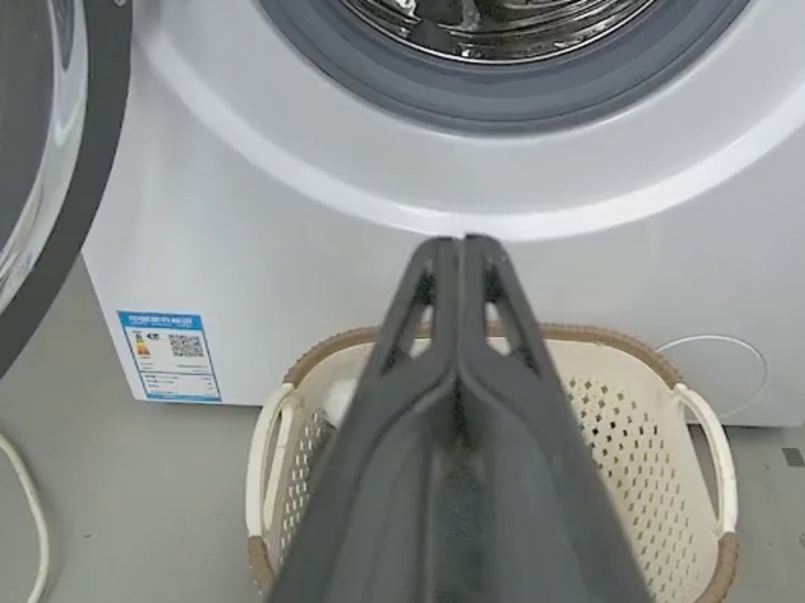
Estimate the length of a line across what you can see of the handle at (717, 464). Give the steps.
Physical size: about 9.5 cm
Edge pixels: (692, 389), (737, 523)
Size in pixels = sqrt((737 - 692)^2 + (523 - 389)^2) = 141 px
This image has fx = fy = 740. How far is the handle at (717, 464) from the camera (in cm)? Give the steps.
Depth = focal length * physical size / size in pixels = 740 * 9.5 / 141 = 49.9 cm
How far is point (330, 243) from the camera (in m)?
0.547
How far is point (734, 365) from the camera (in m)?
0.614
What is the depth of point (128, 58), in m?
0.420
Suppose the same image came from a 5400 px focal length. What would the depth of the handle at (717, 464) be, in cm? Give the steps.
Depth = focal length * physical size / size in pixels = 5400 * 9.5 / 141 = 363.8 cm
